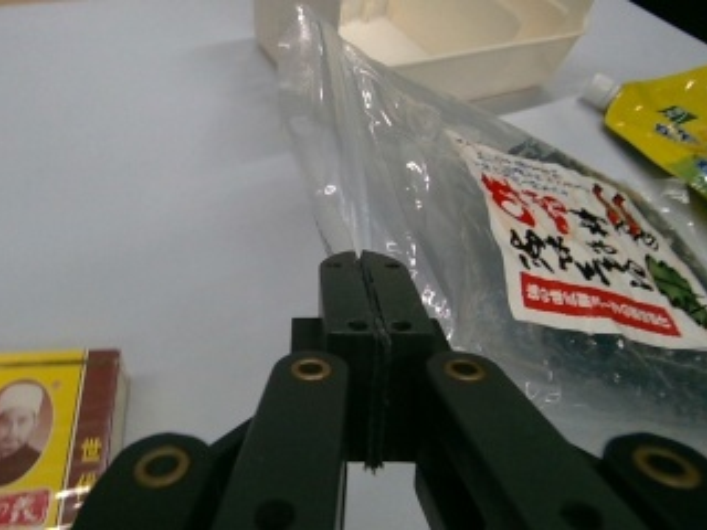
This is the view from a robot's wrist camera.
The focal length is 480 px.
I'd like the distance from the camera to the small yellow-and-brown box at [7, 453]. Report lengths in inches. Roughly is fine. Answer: approx. 5 in
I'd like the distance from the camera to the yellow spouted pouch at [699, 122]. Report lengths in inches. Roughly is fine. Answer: approx. 16 in
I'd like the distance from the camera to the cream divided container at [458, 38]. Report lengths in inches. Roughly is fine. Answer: approx. 15 in
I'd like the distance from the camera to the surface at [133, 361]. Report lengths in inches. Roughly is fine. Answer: approx. 7 in
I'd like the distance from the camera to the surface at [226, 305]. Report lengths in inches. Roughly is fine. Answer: approx. 8 in
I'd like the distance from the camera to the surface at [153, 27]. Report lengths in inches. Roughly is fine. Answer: approx. 13 in
